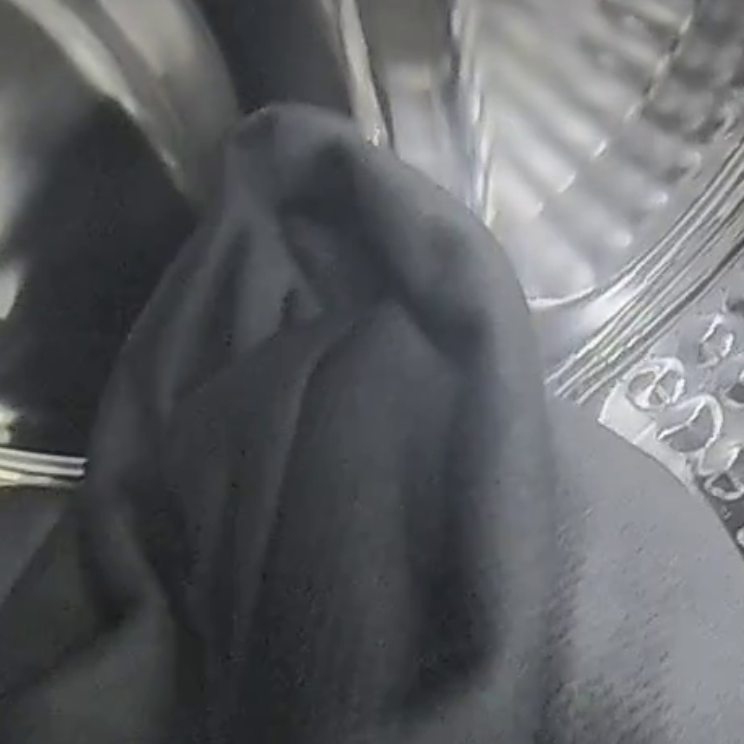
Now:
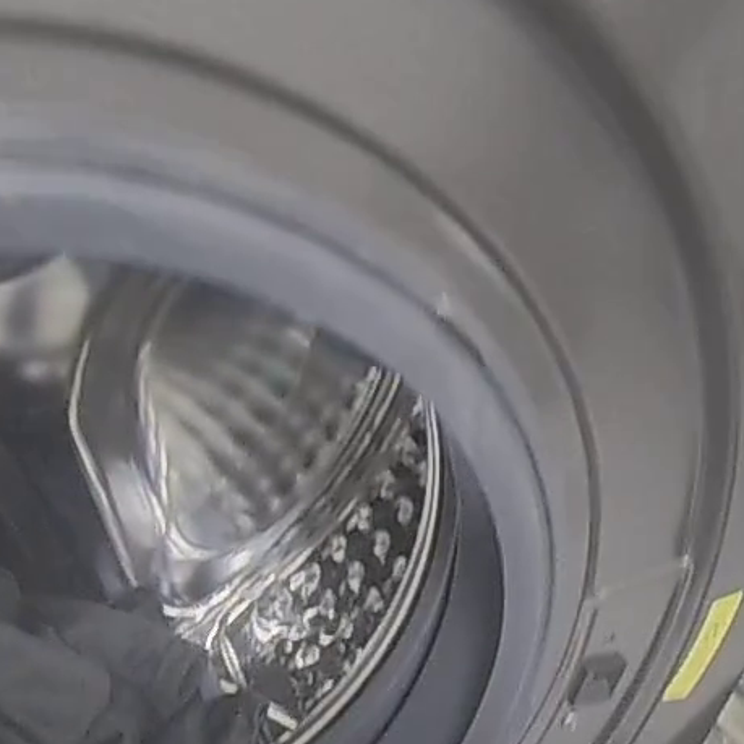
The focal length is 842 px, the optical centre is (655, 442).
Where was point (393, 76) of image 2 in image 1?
out of view
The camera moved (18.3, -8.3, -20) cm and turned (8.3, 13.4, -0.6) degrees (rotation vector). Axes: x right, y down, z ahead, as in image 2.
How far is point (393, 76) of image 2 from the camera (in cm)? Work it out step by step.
Match in image 1: out of view, so can't triangulate
Estimated depth ≈ 16.5 cm
